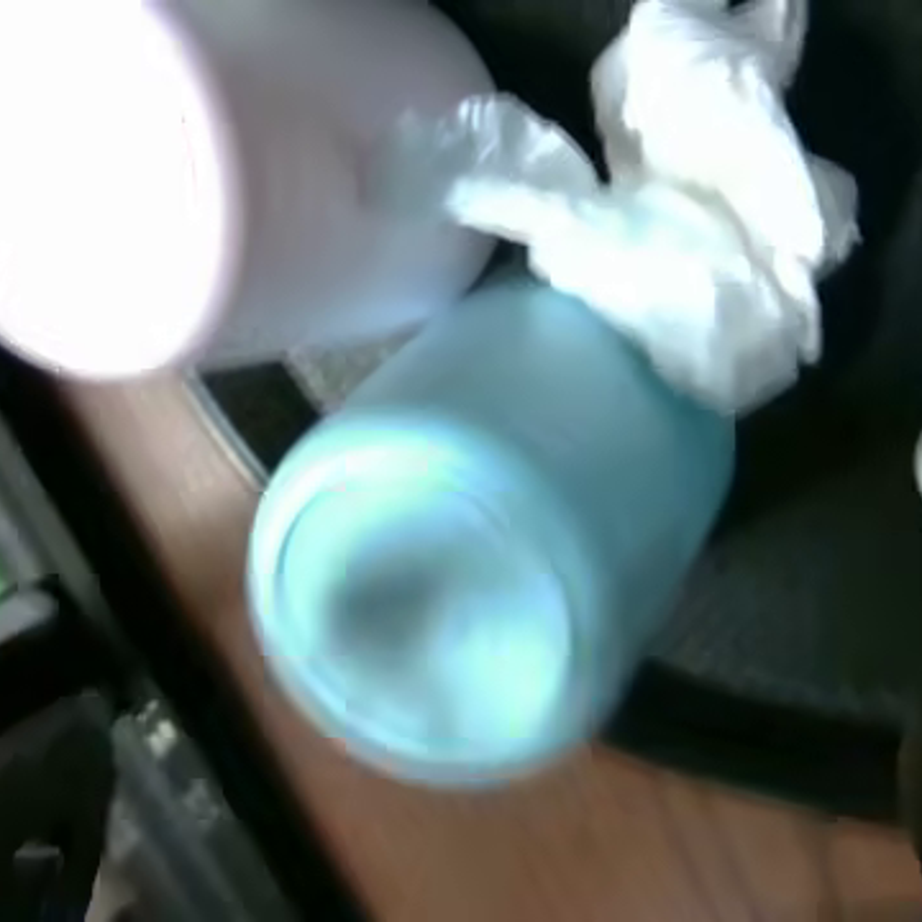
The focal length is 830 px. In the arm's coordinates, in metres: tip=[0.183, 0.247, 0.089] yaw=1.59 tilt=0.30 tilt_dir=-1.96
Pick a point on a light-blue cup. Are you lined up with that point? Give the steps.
Light-blue cup: at (457, 564)
Going straight down, the gripper lands at: (532, 688)
Offset right in the image ≈ -0.011 m
Offset up in the image ≈ 0.015 m
Image right, in the arm's axes = (cos(yaw), sin(yaw)) = (cos(1.59), sin(1.59)) = (-0.019, 1.000)
Image up, in the arm's axes = (-sin(yaw), cos(yaw)) = (-1.000, -0.019)
Move = offset right × image right + offset up × image up = -0.011 × (-0.019, 1.000) + 0.015 × (-1.000, -0.019) = (-0.015, -0.011) m
New position = tip + move = (0.183, 0.247) + (-0.015, -0.011) = (0.168, 0.236) m
Length of the move = √((-0.015)² + (-0.011)²) = 0.019 m
Lined up (within 0.02 m)? 0.019 < 0.02, so yes
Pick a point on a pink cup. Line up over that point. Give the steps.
Pink cup: at (75, 177)
Going straight down, the gripper lands at: (532, 688)
Offset right in the image ≈ -0.062 m
Offset up in the image ≈ 0.063 m
Image right, in the arm's axes = (cos(yaw), sin(yaw)) = (cos(1.59), sin(1.59)) = (-0.019, 1.000)
Image up, in the arm's axes = (-sin(yaw), cos(yaw)) = (-1.000, -0.019)
Move = offset right × image right + offset up × image up = -0.062 × (-0.019, 1.000) + 0.063 × (-1.000, -0.019) = (-0.062, -0.063) m
New position = tip + move = (0.183, 0.247) + (-0.062, -0.063) = (0.121, 0.184) m
Length of the move = √((-0.062)² + (-0.063)²) = 0.088 m
Lined up to begin with (within 0.02 m)? 0.088 ≥ 0.02, so no
